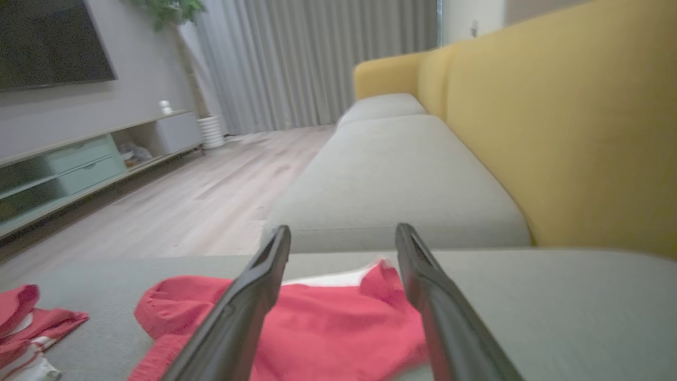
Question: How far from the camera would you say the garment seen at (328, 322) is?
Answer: about 24.7 centimeters

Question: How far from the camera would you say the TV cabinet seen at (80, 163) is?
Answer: about 169.7 centimeters

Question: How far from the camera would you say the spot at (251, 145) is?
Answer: about 302.0 centimeters

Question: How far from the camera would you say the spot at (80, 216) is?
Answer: about 178.7 centimeters

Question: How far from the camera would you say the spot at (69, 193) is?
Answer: about 163.5 centimeters

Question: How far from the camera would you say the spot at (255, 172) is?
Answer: about 205.3 centimeters

